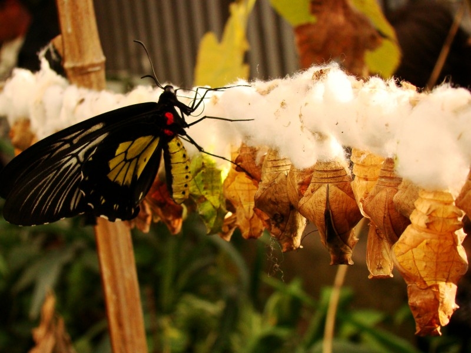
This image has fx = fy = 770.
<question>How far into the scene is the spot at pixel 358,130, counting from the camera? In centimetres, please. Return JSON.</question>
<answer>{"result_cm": 25.7}</answer>
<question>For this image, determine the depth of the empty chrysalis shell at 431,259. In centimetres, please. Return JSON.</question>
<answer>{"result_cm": 24.1}</answer>
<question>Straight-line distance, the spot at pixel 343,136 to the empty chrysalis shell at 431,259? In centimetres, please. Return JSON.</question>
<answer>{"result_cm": 5.2}</answer>
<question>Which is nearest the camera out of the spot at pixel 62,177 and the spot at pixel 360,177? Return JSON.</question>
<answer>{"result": "spot at pixel 360,177"}</answer>
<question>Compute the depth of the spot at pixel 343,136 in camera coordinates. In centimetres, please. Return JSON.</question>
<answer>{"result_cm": 26.2}</answer>
